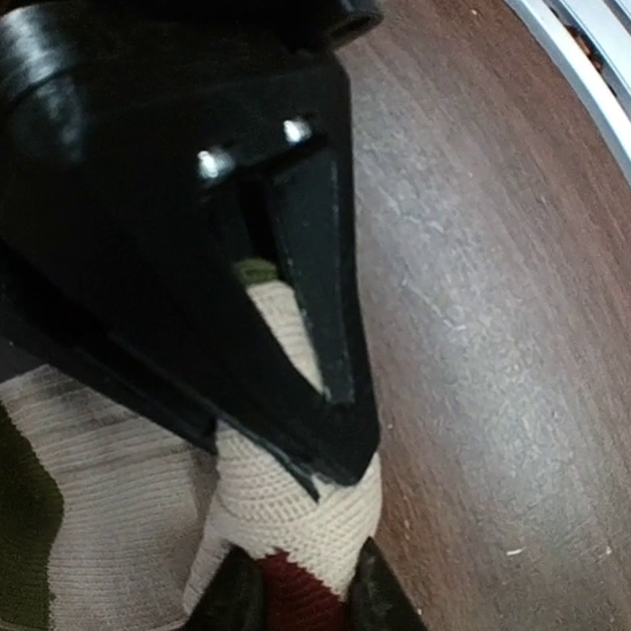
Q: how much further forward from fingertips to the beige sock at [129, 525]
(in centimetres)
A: approx. 0.8 cm
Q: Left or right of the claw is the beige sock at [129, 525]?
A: left
